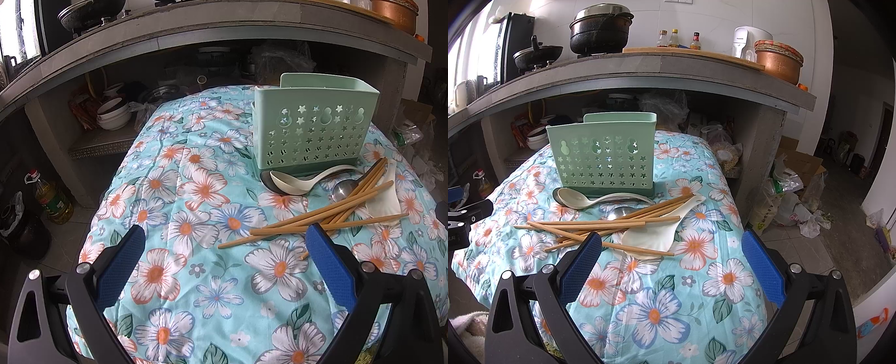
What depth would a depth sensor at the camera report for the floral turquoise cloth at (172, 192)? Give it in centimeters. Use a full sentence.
The camera sees the floral turquoise cloth at (172, 192) at a depth of 28.3 cm.
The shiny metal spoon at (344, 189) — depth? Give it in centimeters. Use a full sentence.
In this image, the depth of the shiny metal spoon at (344, 189) is roughly 26.2 cm.
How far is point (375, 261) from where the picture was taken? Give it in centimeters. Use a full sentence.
The camera depth at point (375, 261) is 17.6 cm.
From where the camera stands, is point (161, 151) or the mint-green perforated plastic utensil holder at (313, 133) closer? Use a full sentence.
Of point (161, 151) and the mint-green perforated plastic utensil holder at (313, 133), the camera is closer to the mint-green perforated plastic utensil holder at (313, 133).
